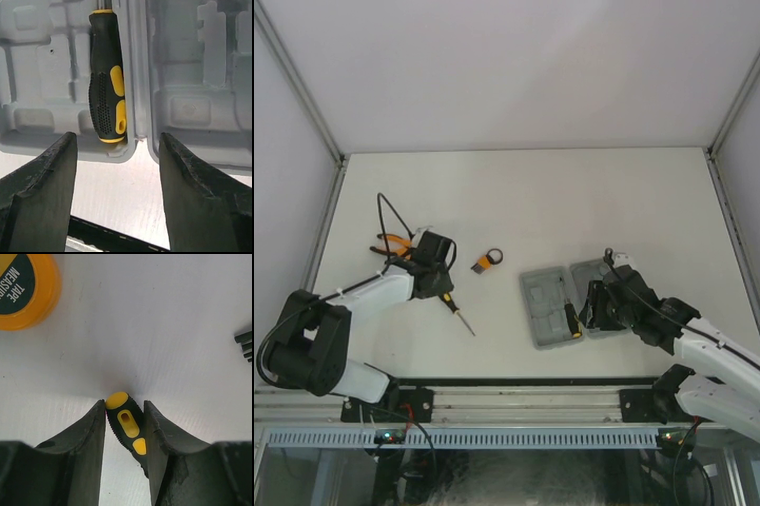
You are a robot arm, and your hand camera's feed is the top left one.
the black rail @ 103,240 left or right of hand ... Left.
